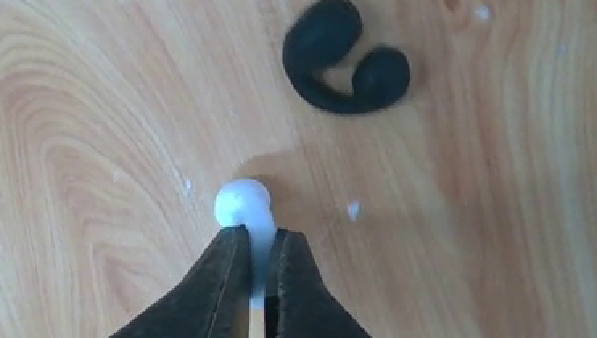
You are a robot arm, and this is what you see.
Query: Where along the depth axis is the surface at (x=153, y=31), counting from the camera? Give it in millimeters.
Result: Approximately 157 mm
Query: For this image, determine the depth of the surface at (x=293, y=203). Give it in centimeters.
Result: Approximately 16.2 cm
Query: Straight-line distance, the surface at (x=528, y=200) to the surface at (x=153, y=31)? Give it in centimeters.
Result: Approximately 9.1 cm
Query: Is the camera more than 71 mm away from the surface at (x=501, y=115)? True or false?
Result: True
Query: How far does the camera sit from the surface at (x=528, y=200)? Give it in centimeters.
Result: Approximately 15.0 cm
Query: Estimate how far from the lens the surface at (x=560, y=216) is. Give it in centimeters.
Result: Approximately 15.0 cm
